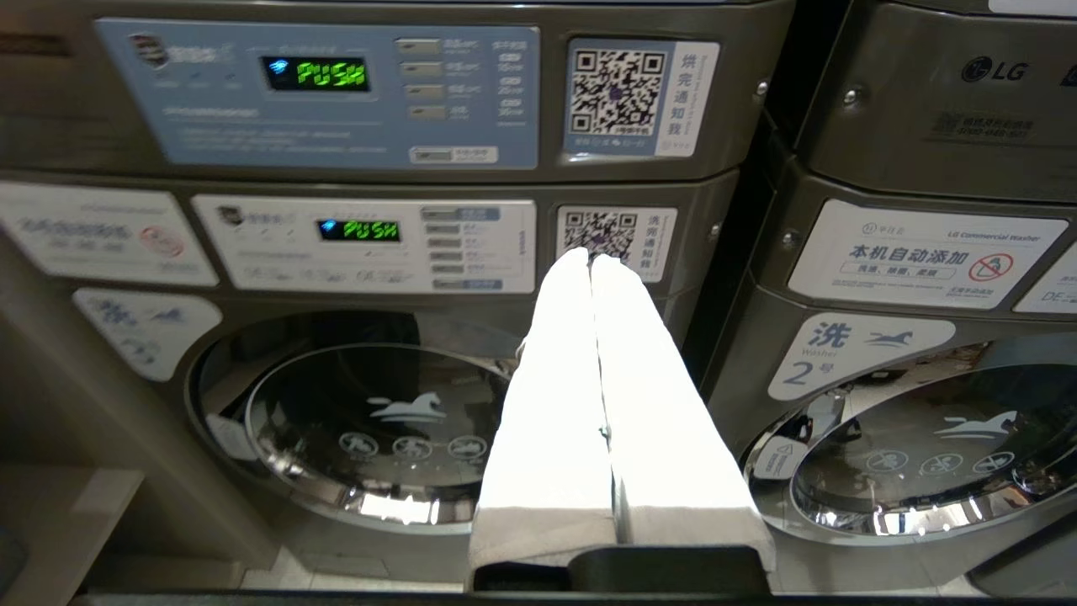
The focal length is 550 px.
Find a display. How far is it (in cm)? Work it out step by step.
Pixel: (293, 72)
Edges: (265, 73), (367, 74)
Span in pixels = √((367 - 265)² + (74 - 73)²) = 102 px
Real span ≈ 6.9 cm
Depth = focal length · real span / span in pixels = 550 · 6.9 / 102 = 37.2 cm
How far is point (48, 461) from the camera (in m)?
0.844
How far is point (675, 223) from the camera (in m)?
0.475
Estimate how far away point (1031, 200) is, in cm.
43.2
